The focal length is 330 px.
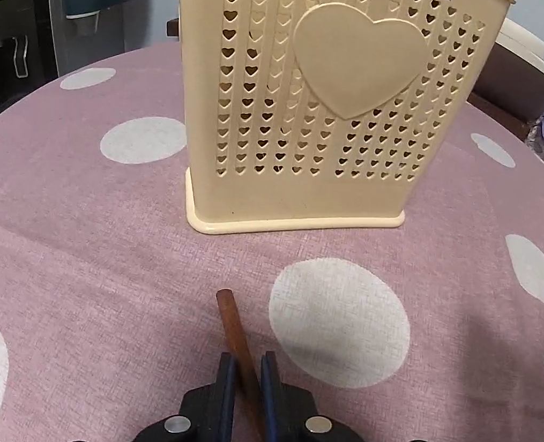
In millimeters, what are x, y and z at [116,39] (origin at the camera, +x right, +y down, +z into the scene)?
(-374, -480, 678)

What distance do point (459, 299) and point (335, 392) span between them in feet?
0.318

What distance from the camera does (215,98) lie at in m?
0.119

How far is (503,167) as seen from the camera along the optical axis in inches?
12.25

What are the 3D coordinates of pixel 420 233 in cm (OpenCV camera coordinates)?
(9.6, 0.5, 19.7)

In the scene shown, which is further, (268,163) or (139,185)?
(139,185)

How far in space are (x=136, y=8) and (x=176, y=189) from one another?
2.431ft

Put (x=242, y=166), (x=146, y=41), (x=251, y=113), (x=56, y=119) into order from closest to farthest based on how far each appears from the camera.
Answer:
1. (x=251, y=113)
2. (x=242, y=166)
3. (x=56, y=119)
4. (x=146, y=41)

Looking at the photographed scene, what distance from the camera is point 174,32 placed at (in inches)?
24.21

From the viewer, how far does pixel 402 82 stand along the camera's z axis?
0.406 ft

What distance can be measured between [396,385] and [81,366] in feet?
0.450

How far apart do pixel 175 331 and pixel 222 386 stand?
4.6 cm

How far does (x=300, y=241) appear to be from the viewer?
6.88 inches

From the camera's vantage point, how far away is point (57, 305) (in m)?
0.128

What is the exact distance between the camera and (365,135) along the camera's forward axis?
0.145 metres

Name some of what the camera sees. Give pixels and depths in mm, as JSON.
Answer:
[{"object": "cream plastic utensil holder", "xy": [322, 95], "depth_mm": 125}, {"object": "pink dotted tablecloth", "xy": [59, 261], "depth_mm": 145}, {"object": "brown chopstick", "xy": [235, 327], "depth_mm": 130}]

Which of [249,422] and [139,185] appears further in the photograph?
[139,185]

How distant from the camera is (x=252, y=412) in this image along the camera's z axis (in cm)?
10.8
